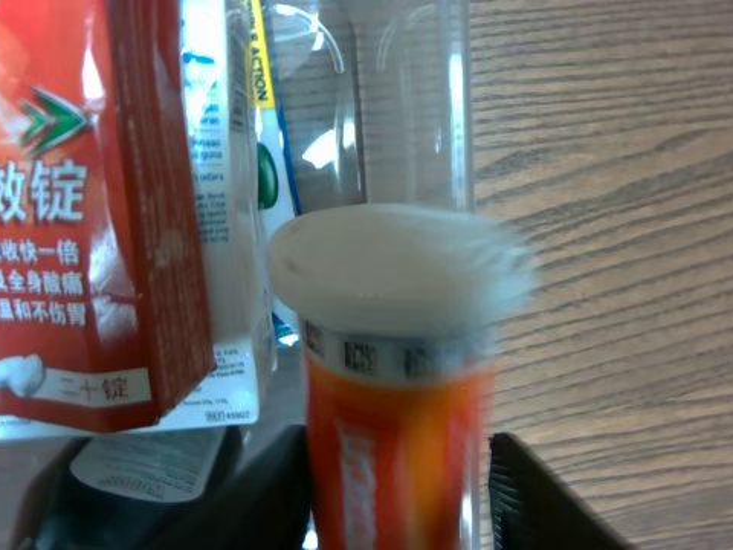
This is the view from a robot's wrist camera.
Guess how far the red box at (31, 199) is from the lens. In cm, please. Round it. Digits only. 8
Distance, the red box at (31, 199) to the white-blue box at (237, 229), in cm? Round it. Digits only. 4
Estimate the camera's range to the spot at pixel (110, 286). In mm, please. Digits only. 84
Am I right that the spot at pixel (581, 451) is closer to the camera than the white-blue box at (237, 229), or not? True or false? False.
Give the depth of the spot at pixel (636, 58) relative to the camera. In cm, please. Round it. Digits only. 19
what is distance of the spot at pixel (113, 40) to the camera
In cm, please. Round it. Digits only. 8
